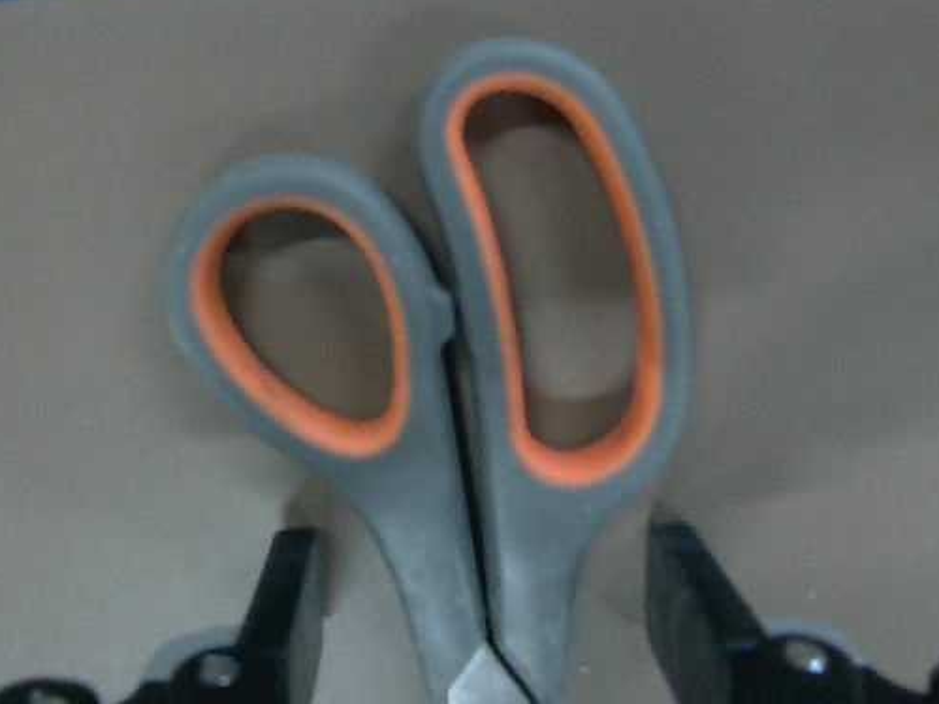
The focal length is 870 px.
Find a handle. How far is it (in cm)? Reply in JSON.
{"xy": [546, 497], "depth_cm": 13.8}
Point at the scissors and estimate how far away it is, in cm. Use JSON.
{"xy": [488, 580], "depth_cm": 14.3}
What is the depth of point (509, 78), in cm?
13.5
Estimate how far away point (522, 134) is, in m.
0.14
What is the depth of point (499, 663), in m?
0.14
